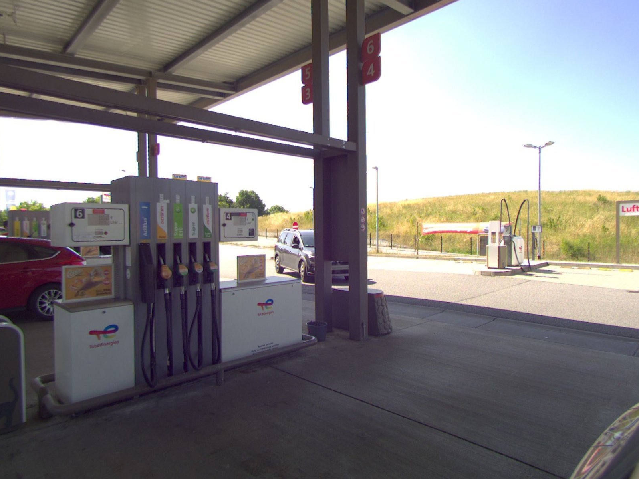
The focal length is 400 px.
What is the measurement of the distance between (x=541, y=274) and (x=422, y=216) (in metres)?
38.7

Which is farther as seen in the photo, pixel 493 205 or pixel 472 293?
pixel 493 205

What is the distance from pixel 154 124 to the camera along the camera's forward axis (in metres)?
4.18

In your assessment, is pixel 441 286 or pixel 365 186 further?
pixel 441 286

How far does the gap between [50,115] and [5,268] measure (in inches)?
163

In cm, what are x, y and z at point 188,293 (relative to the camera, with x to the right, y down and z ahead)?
(-331, 132, 985)

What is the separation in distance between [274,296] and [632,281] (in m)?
10.6

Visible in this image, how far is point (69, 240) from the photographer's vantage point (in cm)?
314

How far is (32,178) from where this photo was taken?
27.8ft

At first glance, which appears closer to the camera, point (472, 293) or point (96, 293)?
point (96, 293)

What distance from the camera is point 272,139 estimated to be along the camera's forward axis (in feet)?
16.9

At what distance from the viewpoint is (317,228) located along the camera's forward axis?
616 centimetres

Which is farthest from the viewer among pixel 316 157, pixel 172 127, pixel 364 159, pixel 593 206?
pixel 593 206

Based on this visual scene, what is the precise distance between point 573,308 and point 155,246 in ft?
26.5

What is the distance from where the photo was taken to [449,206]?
51.5 metres

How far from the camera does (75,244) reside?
3.19 m

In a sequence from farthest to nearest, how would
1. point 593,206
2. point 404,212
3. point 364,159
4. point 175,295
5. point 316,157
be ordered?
point 404,212
point 593,206
point 175,295
point 316,157
point 364,159

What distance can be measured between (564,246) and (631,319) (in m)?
30.7

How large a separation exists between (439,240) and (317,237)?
128 ft

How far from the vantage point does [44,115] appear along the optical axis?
347 centimetres

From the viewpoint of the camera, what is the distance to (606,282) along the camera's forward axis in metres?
12.1

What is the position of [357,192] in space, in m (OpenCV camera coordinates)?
(0.52, -0.64, 5.62)

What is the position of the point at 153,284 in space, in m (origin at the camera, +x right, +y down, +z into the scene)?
(-1.51, 0.40, 3.53)
